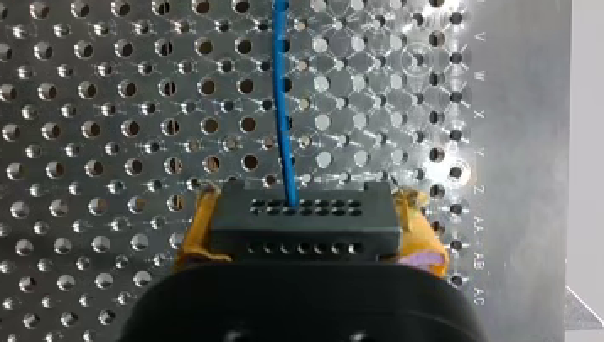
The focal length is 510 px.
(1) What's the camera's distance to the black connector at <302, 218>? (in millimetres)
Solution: 112 mm
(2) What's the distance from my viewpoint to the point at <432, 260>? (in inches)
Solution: 4.4 in
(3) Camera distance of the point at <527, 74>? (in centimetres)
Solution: 28.2 cm
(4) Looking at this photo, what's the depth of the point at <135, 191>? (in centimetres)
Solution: 28.1 cm
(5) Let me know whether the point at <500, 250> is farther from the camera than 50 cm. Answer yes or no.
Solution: no
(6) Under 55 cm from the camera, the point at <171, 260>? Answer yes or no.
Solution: yes
